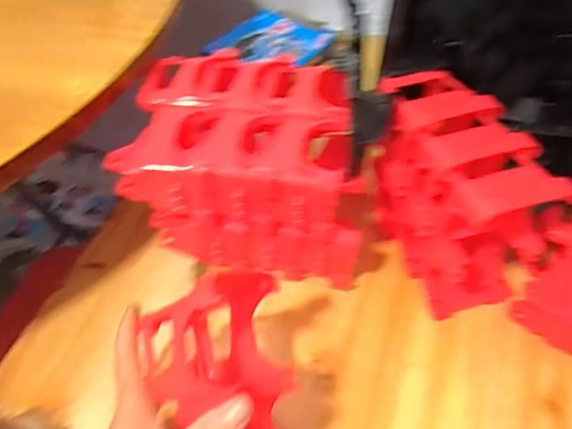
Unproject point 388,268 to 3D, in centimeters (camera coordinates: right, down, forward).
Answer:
(9.9, 5.3, 49.6)

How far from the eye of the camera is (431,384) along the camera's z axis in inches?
16.82

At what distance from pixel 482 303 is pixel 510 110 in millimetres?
209

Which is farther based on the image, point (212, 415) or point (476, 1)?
point (476, 1)

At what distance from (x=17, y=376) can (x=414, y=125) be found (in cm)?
39.9

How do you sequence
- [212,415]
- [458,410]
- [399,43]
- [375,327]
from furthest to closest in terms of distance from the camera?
1. [399,43]
2. [375,327]
3. [458,410]
4. [212,415]

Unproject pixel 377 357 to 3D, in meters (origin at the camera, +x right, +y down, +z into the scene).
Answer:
(0.080, 0.124, 0.443)

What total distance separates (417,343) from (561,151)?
0.764 feet

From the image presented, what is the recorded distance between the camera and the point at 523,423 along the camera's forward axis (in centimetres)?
41.0

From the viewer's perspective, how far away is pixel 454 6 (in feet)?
1.56

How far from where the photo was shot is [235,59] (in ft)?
1.53

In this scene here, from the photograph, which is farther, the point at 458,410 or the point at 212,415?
the point at 458,410

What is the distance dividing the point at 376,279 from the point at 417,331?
61 millimetres

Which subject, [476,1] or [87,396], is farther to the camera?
[476,1]

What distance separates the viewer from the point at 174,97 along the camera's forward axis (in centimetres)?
42.9

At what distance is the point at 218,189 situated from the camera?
390 mm

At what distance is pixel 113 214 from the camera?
54.0 cm

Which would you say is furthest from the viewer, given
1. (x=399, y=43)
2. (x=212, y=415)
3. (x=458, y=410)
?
(x=399, y=43)

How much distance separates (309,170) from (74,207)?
1.00 meters

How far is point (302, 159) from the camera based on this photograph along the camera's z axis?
395 mm

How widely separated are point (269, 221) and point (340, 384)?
0.15 meters

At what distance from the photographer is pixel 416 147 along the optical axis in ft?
1.38

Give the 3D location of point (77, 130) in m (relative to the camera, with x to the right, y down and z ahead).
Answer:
(-0.160, -0.065, 0.379)
